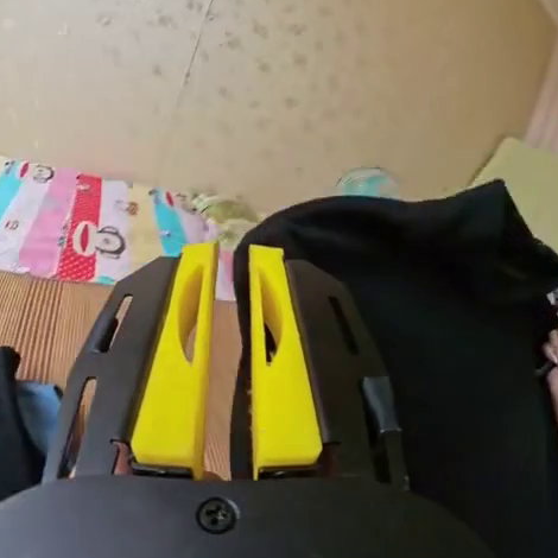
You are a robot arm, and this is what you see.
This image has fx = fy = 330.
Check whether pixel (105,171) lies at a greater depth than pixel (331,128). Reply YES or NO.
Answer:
NO
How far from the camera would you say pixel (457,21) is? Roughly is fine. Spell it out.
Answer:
one hundred twenty-four centimetres
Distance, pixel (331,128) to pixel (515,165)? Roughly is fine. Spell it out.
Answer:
one hundred twenty-four centimetres
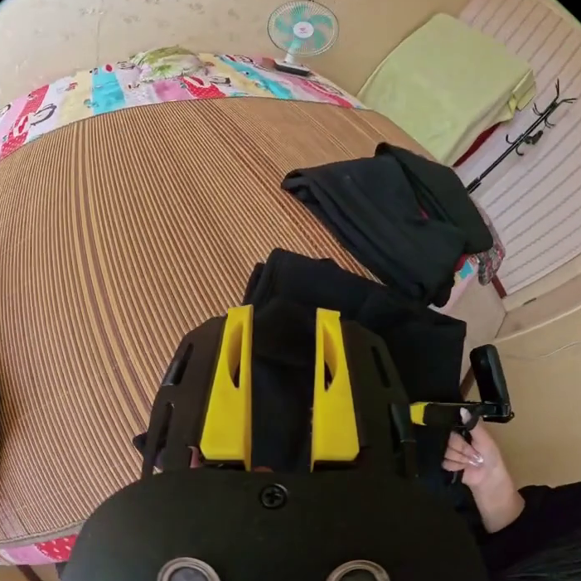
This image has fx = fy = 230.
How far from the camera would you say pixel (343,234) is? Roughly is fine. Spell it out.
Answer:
thirty-seven centimetres
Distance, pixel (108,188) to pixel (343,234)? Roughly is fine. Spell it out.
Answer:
thirty-nine centimetres
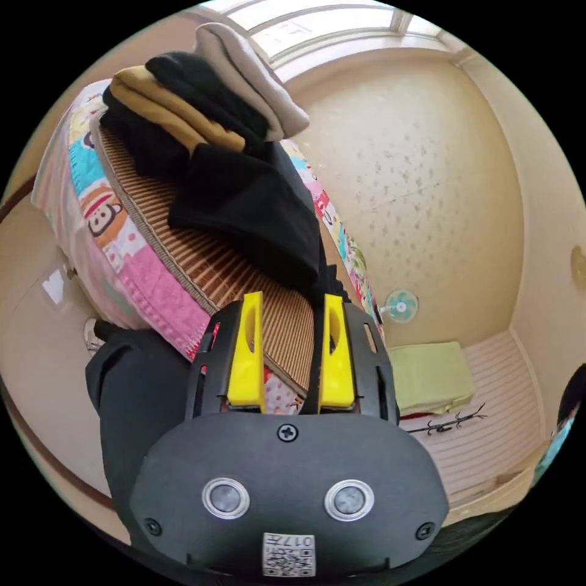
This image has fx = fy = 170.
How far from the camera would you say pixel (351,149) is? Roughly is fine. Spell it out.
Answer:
one hundred three centimetres
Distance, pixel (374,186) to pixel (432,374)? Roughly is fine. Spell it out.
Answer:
two hundred seven centimetres
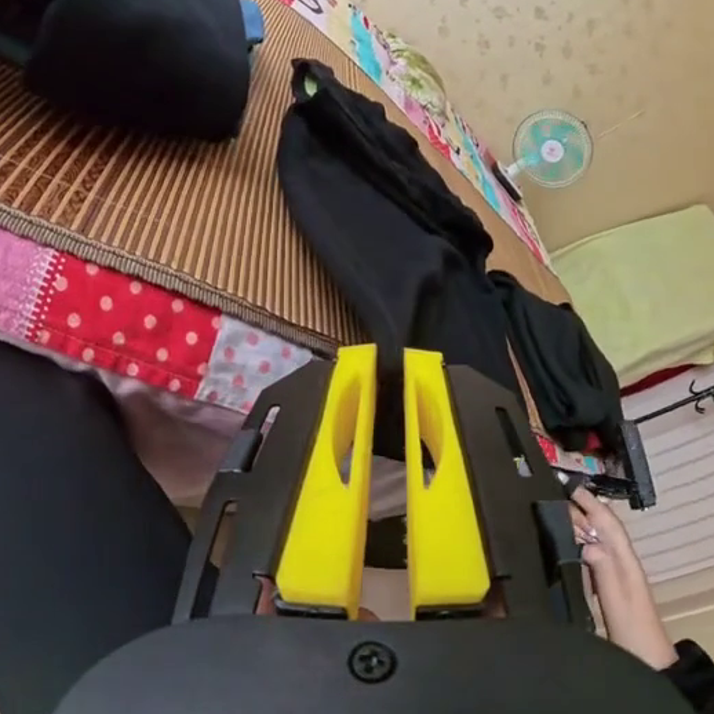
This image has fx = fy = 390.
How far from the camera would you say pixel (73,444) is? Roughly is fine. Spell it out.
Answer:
seventeen centimetres
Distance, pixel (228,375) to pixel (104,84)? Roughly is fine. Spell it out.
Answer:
twenty centimetres
